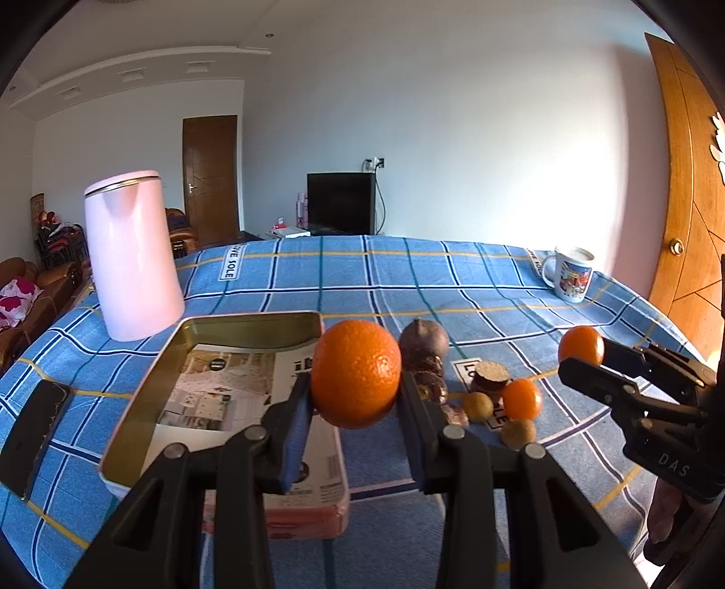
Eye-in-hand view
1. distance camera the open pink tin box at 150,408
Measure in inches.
6.6 inches
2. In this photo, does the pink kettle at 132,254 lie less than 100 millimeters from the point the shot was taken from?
no
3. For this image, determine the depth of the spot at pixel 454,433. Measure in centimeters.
7.6 centimeters
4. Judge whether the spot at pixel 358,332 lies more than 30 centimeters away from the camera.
no
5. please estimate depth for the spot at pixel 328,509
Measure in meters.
0.105 meters
